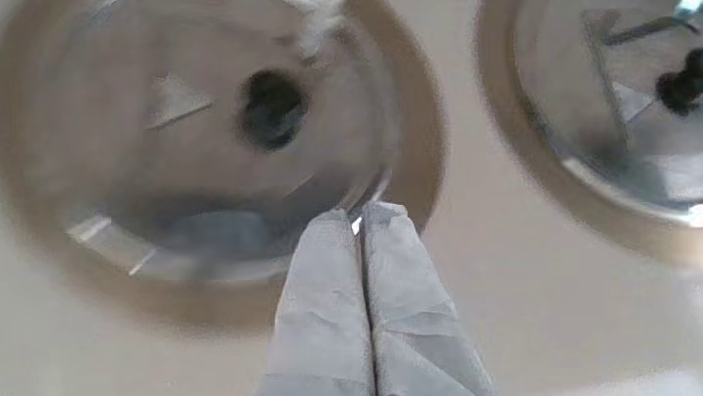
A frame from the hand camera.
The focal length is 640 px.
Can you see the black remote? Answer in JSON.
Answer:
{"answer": false}
The spot at pixel (63, 370) or the spot at pixel (696, 157): which one is farther away from the camera? Answer in JSON.
Answer:
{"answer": "spot at pixel (696, 157)"}
Where in the image can you see any lid? Answer in JSON.
Answer:
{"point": [162, 169]}
Guess how far the spot at pixel (430, 41) is from the lens. Measure in centimeters. Answer in JSON.
Answer:
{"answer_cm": 51.8}
